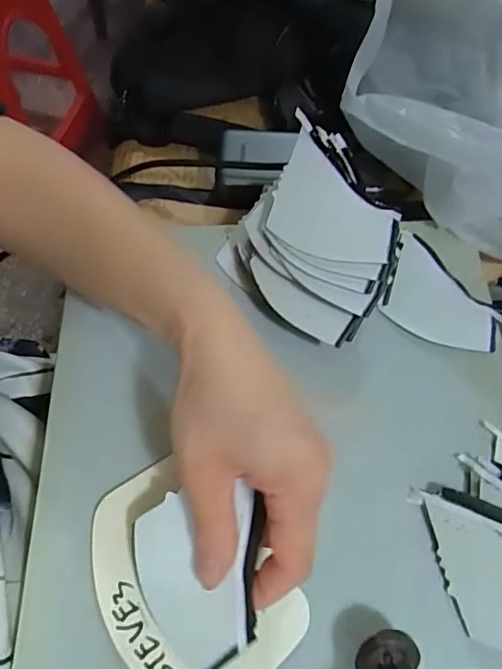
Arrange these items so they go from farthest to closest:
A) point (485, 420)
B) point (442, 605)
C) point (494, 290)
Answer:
point (494, 290)
point (485, 420)
point (442, 605)

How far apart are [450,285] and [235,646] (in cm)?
25.0

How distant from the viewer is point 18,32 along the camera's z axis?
1.041 m

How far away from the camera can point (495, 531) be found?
26.0 cm

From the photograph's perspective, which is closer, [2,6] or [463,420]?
[463,420]

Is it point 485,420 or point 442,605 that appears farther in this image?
point 485,420

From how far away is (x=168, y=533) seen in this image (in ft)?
0.820

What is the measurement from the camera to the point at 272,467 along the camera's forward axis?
8.39 inches

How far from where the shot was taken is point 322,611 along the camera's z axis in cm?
26.1

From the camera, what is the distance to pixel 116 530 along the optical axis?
27.3 centimetres

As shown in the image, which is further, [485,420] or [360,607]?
[485,420]

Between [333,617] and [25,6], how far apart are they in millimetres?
1199

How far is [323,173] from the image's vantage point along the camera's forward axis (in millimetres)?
300

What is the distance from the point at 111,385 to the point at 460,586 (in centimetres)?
22.7

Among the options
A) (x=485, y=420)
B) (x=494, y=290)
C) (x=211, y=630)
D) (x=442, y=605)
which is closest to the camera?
(x=211, y=630)

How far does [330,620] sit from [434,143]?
0.277 meters

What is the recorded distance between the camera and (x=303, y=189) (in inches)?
11.85

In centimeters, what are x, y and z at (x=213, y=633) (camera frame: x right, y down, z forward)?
(-1.7, 13.9, 23.6)

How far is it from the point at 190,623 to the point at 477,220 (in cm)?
29.7

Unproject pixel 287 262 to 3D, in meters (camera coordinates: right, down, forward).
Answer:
(0.022, -0.043, 0.300)

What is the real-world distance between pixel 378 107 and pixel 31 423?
323 mm

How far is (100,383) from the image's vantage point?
321mm

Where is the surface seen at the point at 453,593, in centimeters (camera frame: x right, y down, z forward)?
(10.5, 13.4, 26.3)
